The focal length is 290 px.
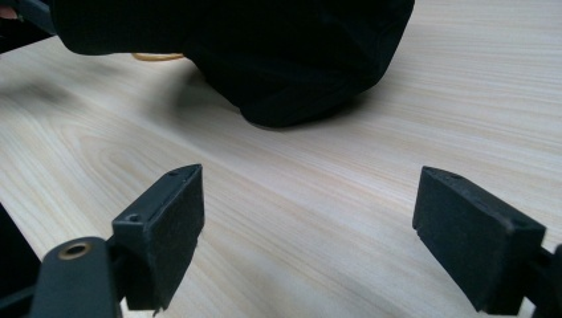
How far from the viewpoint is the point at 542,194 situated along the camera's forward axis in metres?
0.15

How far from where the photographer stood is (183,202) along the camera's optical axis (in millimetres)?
80

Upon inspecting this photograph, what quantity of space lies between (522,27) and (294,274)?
0.34 m

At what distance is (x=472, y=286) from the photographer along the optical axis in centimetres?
7.3

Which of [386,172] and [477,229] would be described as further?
[386,172]

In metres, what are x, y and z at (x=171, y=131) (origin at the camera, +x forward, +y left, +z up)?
(0.241, 0.091, 0.023)

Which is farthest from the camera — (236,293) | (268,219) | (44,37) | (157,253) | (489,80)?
(44,37)

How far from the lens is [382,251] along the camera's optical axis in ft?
0.45

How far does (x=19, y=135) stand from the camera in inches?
10.93

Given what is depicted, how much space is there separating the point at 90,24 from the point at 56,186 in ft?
0.39

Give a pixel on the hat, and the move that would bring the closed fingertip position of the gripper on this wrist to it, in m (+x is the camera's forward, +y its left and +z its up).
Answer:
(279, 60), offset (0.086, 0.010, 0.074)

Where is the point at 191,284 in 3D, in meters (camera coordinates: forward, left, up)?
(0.137, 0.043, -0.060)

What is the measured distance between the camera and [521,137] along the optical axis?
177mm

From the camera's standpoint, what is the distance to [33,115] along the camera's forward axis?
1.002ft

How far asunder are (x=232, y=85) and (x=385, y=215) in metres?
0.14

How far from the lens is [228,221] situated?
0.16 m

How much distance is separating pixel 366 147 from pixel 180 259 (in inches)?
5.70

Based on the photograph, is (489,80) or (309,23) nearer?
(309,23)
